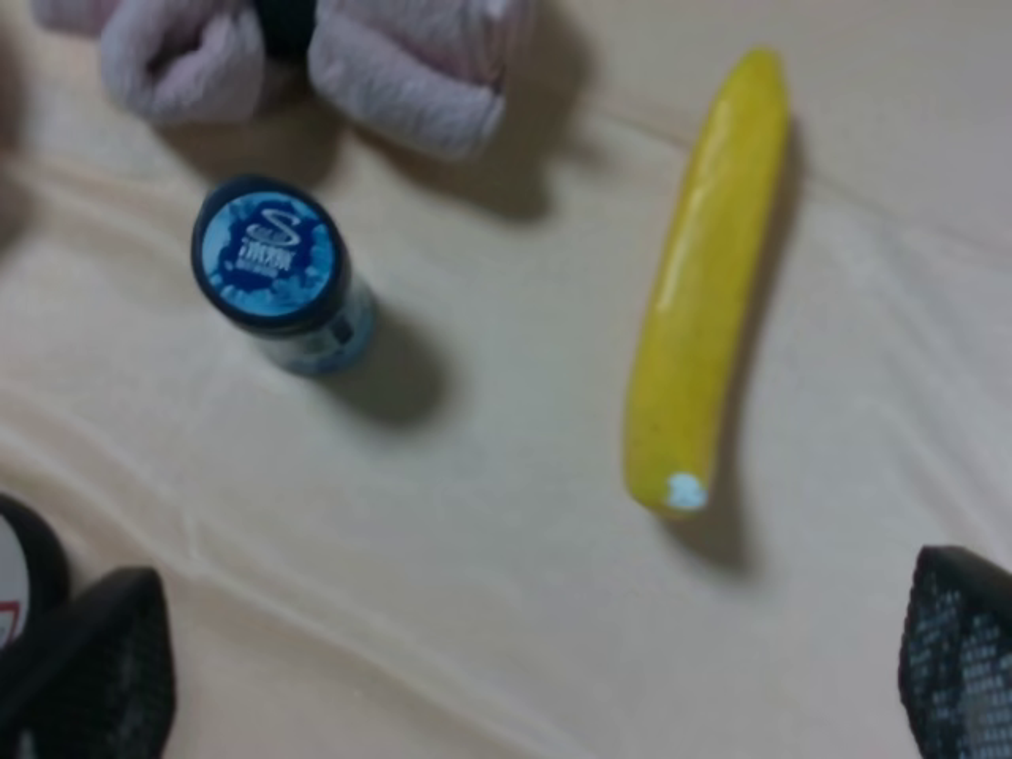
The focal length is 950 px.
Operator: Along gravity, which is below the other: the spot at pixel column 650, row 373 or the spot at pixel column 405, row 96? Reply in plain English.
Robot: It's the spot at pixel column 650, row 373.
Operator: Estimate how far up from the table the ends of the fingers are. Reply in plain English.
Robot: The drop is 25.1 centimeters.
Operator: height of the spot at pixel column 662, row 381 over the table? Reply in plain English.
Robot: It's 4.2 centimeters up.
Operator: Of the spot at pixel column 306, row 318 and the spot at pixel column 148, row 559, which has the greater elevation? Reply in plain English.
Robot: It's the spot at pixel column 306, row 318.
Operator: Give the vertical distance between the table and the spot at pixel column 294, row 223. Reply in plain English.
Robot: Its height is 8.5 centimeters.
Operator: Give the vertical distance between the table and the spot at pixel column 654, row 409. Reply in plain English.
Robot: It's 4.5 centimeters up.
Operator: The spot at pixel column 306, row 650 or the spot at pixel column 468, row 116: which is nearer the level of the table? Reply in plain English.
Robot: It's the spot at pixel column 306, row 650.
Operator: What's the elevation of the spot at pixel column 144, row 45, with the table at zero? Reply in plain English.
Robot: Its height is 7.2 centimeters.
